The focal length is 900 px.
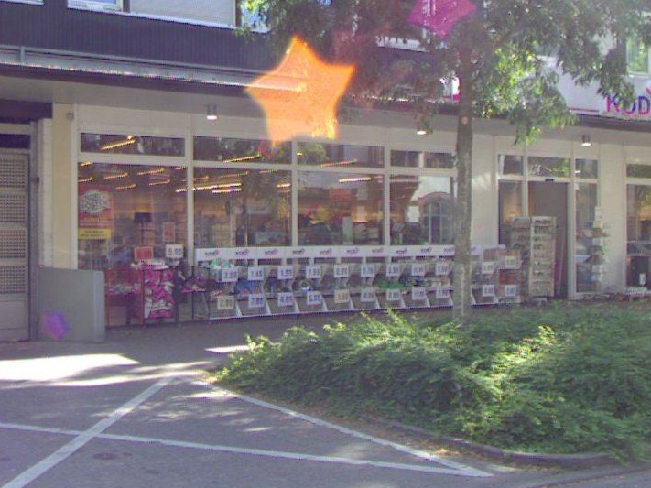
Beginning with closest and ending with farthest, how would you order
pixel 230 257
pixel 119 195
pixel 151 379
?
pixel 151 379 → pixel 230 257 → pixel 119 195

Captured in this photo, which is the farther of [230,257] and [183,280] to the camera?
[230,257]

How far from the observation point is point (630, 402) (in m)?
7.53

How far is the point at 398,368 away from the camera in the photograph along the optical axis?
8029 millimetres

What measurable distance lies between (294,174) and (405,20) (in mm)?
8018

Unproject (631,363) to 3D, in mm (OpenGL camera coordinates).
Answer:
(2354, -911, -7722)

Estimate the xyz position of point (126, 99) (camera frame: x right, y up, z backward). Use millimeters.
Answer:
(-3224, 2252, -14227)

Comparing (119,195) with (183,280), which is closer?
(183,280)

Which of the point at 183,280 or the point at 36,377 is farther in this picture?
the point at 183,280

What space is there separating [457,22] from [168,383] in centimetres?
439

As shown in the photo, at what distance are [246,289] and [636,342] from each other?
8.15m

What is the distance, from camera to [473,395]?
7.41 meters

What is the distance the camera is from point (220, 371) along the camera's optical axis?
376 inches

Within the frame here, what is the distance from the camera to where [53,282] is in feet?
43.6

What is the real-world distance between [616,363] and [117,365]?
16.7 ft

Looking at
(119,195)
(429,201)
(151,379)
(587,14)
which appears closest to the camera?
(151,379)

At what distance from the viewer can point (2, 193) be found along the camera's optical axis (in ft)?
44.8

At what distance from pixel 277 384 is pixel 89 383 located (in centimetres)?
188

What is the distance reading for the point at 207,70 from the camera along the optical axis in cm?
1556

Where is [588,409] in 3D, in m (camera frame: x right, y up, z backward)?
(1.89, -1.18, -7.18)

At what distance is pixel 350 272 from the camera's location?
1731 cm

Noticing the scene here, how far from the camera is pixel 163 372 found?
9.49 m

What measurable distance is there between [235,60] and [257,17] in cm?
651
